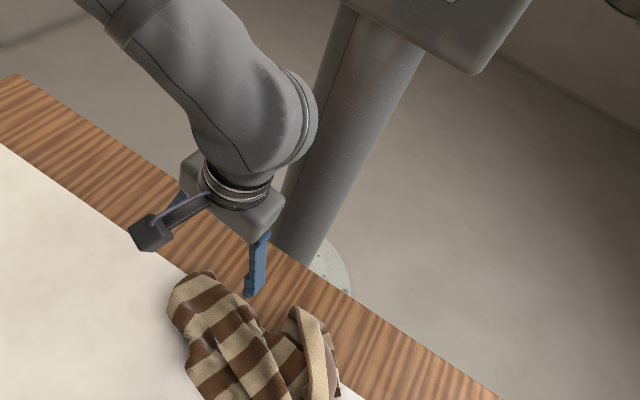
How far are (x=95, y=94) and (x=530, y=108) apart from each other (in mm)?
2450

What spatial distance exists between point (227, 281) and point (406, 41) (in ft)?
1.371

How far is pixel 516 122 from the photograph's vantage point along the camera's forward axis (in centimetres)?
240.9

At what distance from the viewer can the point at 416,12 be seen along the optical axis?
0.474 metres

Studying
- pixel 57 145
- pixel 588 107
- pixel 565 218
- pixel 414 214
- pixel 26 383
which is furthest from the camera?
pixel 588 107

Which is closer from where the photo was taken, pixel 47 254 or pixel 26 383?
pixel 26 383

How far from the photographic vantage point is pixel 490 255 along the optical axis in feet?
5.667

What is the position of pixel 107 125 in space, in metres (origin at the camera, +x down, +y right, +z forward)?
(-0.296, -0.844, 1.587)

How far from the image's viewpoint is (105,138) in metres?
0.652

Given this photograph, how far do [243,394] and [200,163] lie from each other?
0.285m

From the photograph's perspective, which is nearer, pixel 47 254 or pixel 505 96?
pixel 47 254

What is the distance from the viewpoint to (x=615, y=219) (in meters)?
2.112

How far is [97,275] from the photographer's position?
1.690 ft

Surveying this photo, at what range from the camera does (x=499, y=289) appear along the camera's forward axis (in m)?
1.632

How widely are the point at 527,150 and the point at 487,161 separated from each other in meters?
0.343

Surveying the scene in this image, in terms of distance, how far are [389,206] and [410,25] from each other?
1.287m

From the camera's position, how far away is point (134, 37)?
0.248 meters

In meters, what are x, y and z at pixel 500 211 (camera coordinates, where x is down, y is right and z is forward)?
(0.055, 0.862, 1.908)

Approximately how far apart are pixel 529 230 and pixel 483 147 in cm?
52.6

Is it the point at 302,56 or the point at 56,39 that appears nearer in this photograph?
the point at 56,39

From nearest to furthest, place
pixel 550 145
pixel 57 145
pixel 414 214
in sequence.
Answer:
pixel 57 145
pixel 414 214
pixel 550 145

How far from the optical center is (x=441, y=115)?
7.356 ft

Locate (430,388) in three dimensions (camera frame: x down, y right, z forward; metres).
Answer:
(0.261, 0.153, 0.554)
